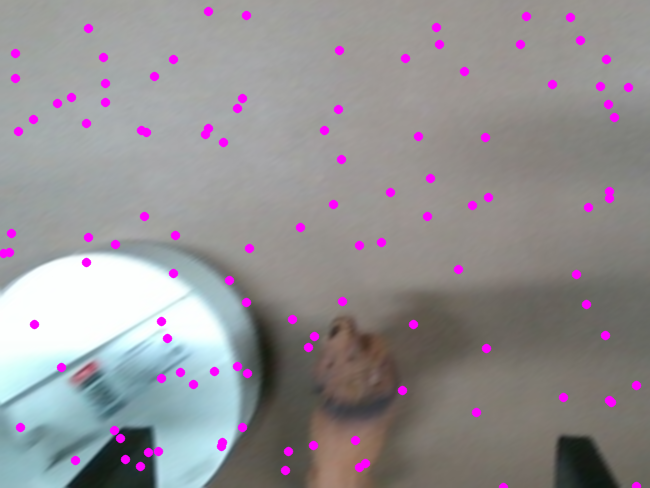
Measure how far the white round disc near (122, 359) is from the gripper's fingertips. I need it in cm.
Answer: Approximately 16.7 cm.
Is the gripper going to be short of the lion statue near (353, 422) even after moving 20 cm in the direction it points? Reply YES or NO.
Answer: NO.
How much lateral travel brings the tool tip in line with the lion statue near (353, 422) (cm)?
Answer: 0.6 cm left.
